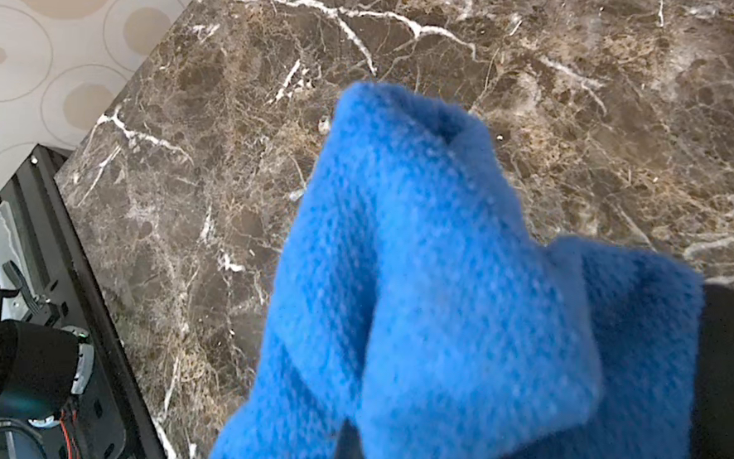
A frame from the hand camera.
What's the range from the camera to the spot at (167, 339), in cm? Maybe 46.2 cm.
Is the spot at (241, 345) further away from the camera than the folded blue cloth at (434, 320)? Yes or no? Yes
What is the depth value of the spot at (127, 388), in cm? The camera is 46.6 cm from the spot at (127, 388).
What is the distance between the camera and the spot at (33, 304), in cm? 54.1 cm.
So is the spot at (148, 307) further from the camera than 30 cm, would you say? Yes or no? Yes
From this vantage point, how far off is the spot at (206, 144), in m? Estimated at 0.516 m.
